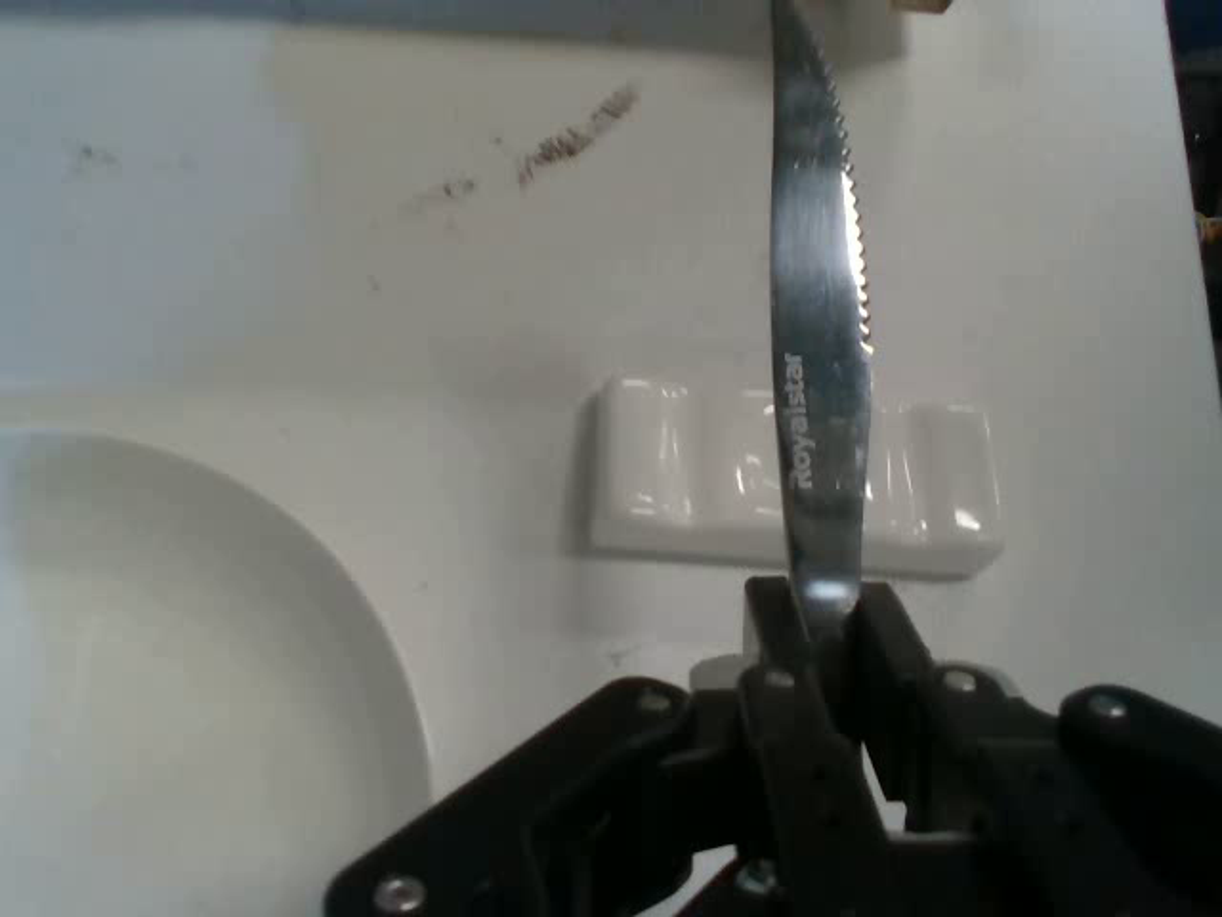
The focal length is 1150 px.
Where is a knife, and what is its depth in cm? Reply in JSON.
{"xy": [816, 342], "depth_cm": 17.6}
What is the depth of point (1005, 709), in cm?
13.3
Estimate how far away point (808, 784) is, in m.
0.11
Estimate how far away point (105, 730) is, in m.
0.27
